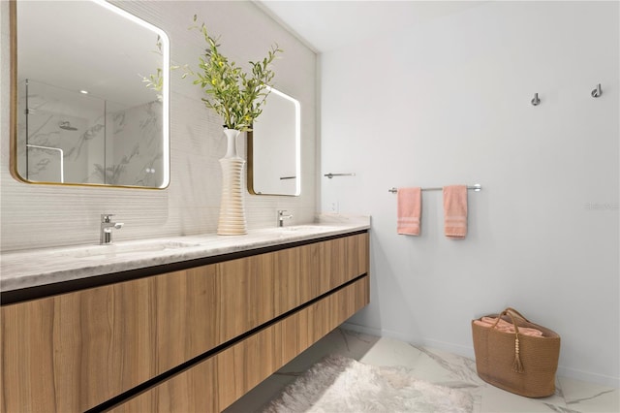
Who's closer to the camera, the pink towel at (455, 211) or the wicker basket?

wicker basket

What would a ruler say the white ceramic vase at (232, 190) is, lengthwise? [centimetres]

47

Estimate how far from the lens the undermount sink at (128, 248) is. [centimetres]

138

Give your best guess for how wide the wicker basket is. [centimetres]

43

